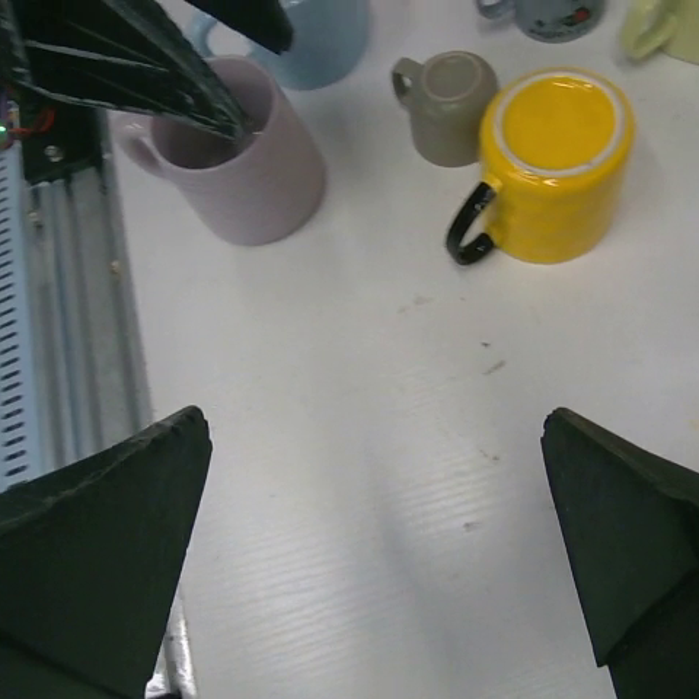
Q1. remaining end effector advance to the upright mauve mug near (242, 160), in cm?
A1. About 22.4 cm.

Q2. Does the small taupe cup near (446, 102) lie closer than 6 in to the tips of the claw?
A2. Nope.

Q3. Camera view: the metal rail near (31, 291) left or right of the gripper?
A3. Left.

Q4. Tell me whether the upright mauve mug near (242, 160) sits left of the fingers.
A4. Yep.

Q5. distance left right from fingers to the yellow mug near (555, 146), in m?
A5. Right: 0.095 m.

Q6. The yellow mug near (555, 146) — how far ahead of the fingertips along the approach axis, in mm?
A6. About 200 mm.

